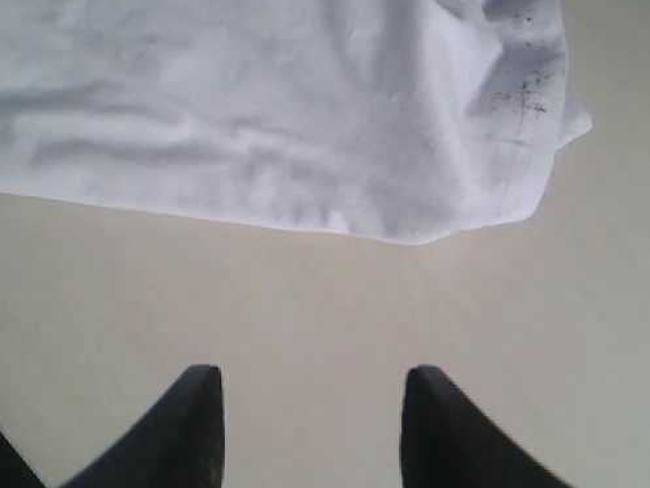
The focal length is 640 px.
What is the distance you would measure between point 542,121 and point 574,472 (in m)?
0.174

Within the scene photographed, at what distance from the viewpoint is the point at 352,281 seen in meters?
0.315

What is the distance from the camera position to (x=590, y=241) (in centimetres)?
32.8

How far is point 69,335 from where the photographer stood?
0.302 metres

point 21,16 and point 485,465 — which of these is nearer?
point 485,465

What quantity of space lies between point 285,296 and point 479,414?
0.713ft

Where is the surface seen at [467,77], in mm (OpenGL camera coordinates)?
(72, 83, -325)

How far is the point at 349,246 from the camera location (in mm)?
316

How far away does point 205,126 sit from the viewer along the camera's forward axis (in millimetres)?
312

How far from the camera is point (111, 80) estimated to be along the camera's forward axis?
1.013 feet

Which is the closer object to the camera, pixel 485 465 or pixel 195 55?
pixel 485 465

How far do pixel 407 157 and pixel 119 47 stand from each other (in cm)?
15.0

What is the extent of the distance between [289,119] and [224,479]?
0.572 ft

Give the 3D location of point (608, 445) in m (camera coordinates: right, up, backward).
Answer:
(0.138, -0.098, -0.322)

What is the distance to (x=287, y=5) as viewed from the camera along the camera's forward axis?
0.318 metres

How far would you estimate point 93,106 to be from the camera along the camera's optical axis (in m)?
0.307

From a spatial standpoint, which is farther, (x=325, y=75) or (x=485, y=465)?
(x=325, y=75)

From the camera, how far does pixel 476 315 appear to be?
320mm

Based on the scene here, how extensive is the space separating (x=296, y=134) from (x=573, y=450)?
0.205m

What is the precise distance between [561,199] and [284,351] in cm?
15.8

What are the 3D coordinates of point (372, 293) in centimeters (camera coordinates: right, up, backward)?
(2.3, -2.4, -31.6)
